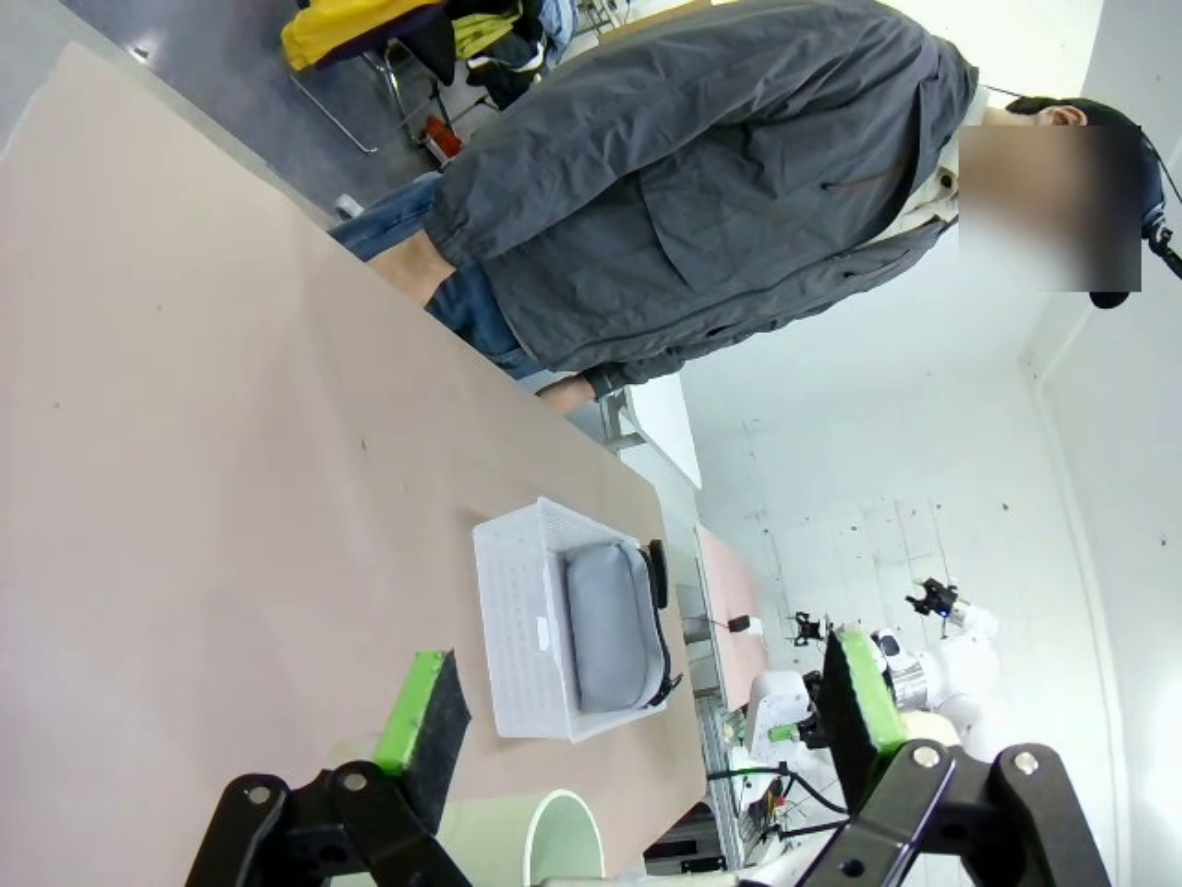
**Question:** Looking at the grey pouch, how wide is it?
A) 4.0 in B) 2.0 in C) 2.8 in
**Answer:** A

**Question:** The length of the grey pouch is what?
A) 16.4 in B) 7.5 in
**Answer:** B

